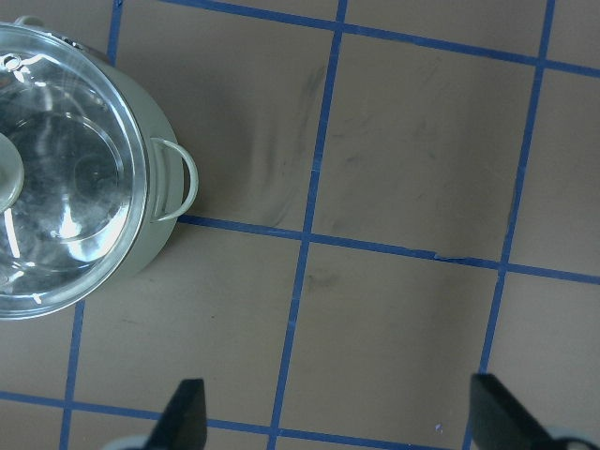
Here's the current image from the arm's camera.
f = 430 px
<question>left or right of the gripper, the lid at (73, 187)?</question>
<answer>Left, I think.</answer>
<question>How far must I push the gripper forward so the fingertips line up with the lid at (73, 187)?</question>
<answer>Around 23.1 centimetres forward.</answer>
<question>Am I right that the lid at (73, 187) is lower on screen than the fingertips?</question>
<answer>No.</answer>
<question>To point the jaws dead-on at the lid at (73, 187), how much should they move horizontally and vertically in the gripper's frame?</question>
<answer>The gripper should go 21.5 centimetres left and 7.1 centimetres up.</answer>
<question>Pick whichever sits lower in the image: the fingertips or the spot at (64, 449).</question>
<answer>The spot at (64, 449) is lower in the image.</answer>
